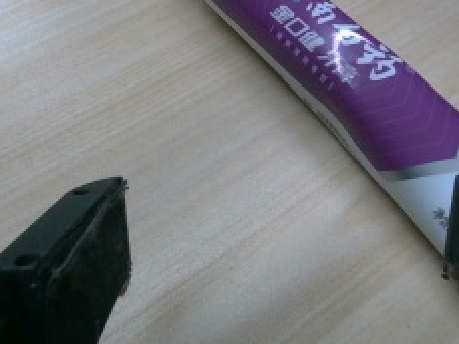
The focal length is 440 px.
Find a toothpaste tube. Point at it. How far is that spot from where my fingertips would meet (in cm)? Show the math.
Where the fingertips would meet: at (291, 198), depth ≈ 11.4 cm
Toothpaste tube: at (417, 143), depth ≈ 12.8 cm
Ahead = object depth - fingertip depth = 12.8 - 11.4 = 1.4 cm
Right of the fingertips ≈ 3.8 cm
Down from the fingertips ≈ -1.5 cm
Straight-line distance = √(ahead² + right² + down²) = √(1.4² + 3.8² + (-1.5)²) = 4.3 cm
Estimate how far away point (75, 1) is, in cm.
18.5
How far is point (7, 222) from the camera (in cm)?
13.4
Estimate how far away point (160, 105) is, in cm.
15.9
